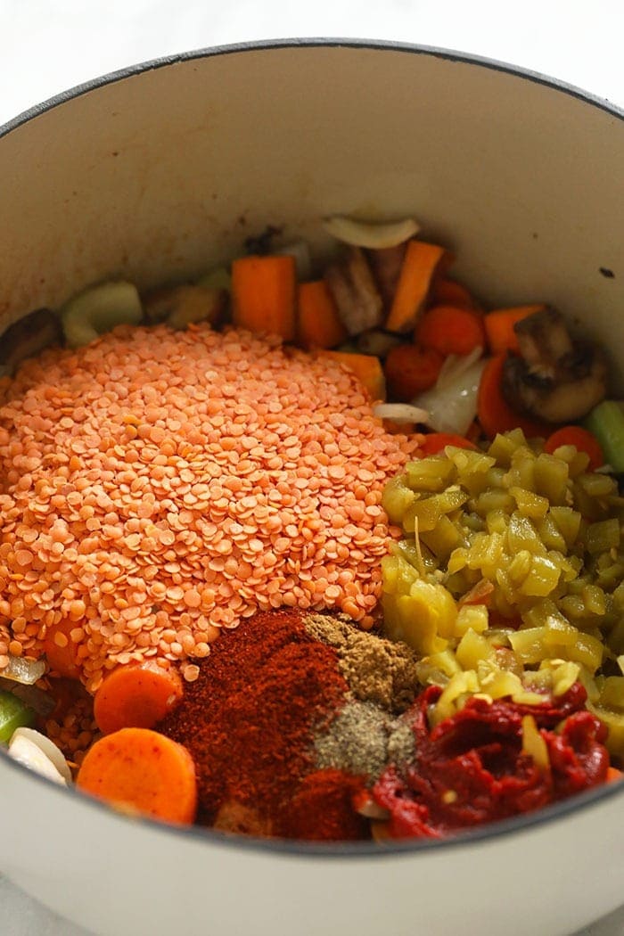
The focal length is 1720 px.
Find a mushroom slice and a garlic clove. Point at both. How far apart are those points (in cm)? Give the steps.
Mushroom slice: pixel (553, 371), depth ≈ 54.4 cm
Garlic clove: pixel (45, 750), depth ≈ 47.6 cm
Gap across the image ≈ 18.6 cm
Depth gap = 54.4 − 47.6 = 6.8 cm
Total distance = √(gap across the image² + depth gap²) = √(18.6² + 6.8²) = 19.8 cm
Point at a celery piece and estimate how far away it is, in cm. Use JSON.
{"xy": [100, 312], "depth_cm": 55.9}
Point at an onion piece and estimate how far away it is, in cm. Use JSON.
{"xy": [371, 232], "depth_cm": 55.8}
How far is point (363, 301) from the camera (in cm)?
55.7
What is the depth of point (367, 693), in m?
0.469
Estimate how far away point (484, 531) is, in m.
0.512
